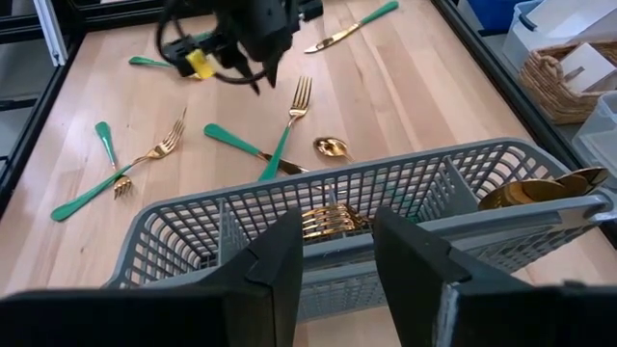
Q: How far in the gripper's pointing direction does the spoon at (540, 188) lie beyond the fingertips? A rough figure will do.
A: around 7 centimeters
